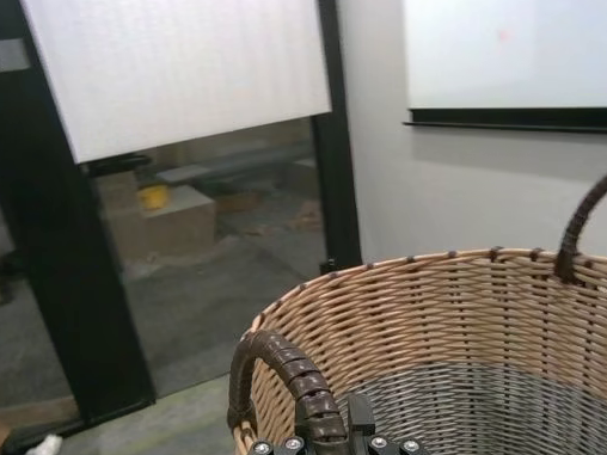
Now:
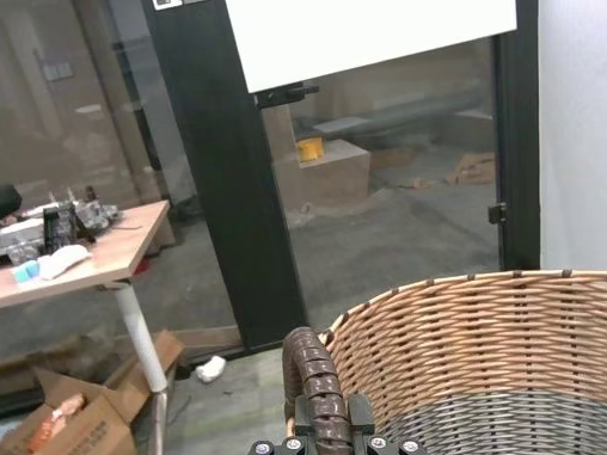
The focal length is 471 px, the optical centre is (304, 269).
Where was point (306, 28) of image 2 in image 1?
[135, 101]
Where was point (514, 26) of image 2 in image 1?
[329, 110]
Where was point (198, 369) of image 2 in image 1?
[29, 453]
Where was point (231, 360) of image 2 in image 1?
[68, 436]
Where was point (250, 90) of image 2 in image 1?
[78, 160]
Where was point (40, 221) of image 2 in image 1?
out of view
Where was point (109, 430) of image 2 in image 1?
out of view
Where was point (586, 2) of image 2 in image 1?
[380, 97]
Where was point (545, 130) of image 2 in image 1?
[361, 196]
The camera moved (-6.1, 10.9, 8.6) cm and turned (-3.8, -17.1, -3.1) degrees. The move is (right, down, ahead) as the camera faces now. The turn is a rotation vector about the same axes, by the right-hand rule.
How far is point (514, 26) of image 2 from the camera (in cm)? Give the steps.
Same point in image 1: (329, 110)
Lens distortion: small
Without the rotation = (329, 110) rotated by (3.8, 17.1, 3.1) degrees = (490, 68)
Shift in y = 68 - 26 = 42 px
Pixels from centre = 68 - 269 = -201 px
Depth = (focal length × move down - pixels from centre × move ahead) / shift = (471 × 10.9 - (-201) × 8.6) / 42 = (5133.9 - (-1728.6)) / 42 = 6862.5 / 42 = 163.4 cm
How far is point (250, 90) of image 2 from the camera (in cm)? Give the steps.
Same point in image 1: (78, 160)
Lens distortion: small
Without the rotation = (78, 160) rotated by (3.8, 17.1, 3.1) degrees = (237, 130)
Shift in y = 130 - 90 = 40 px
Pixels from centre = 130 - 269 = -139 px
Depth = (focal length × move down - pixels from centre × move ahead) / shift = (471 × 10.9 - (-139) × 8.6) / 40 = (5133.9 - (-1195.4)) / 40 = 6329.3 / 40 = 158.2 cm
